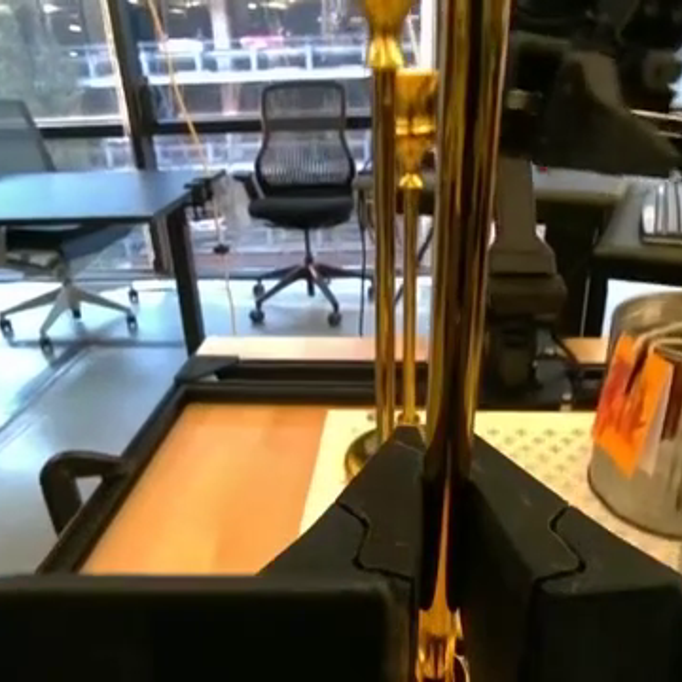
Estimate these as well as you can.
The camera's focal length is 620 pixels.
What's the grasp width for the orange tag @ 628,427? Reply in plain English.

For the orange tag @ 628,427, the width is 1.0 in.

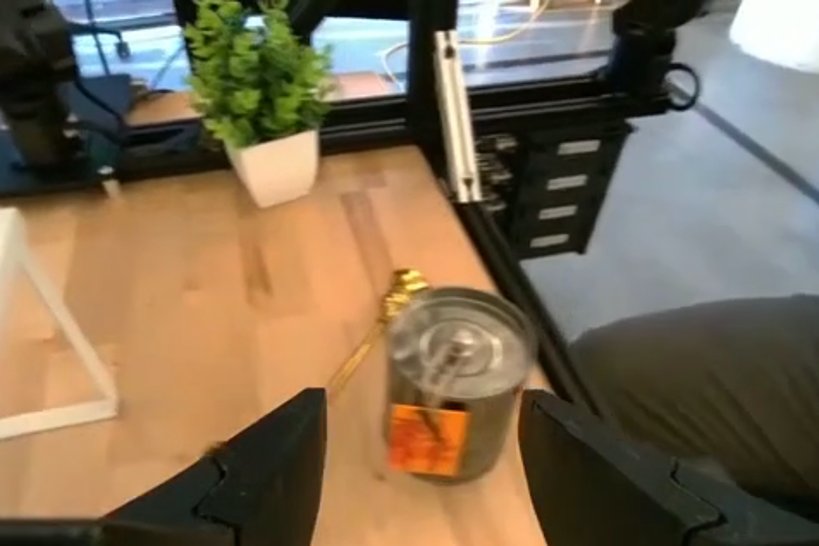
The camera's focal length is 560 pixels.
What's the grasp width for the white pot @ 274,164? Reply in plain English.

For the white pot @ 274,164, the width is 2.7 in.

